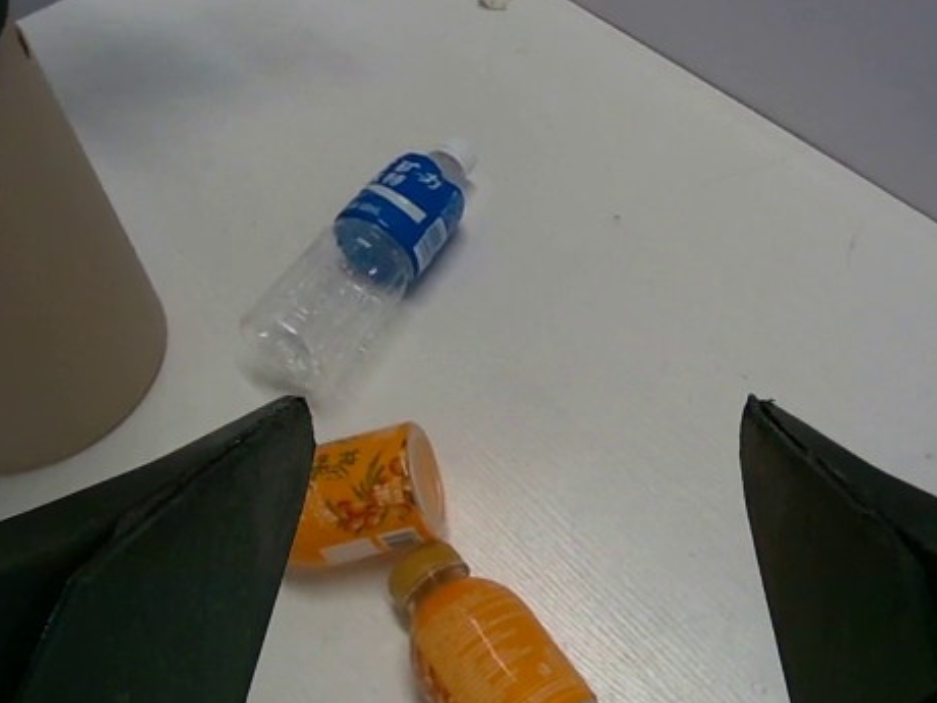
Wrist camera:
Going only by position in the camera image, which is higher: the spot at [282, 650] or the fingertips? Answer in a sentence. In the camera image, the fingertips appear higher than the spot at [282, 650].
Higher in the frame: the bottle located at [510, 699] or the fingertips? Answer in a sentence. In the frame, the fingertips appear higher than the bottle located at [510, 699].
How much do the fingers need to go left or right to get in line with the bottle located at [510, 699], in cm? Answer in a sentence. For the fingers to line up with the bottle located at [510, 699], the hand should shift 1.5 cm to the left.
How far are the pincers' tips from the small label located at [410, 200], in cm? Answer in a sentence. The separation between the fingertips and the small label located at [410, 200] measures 38.4 cm.
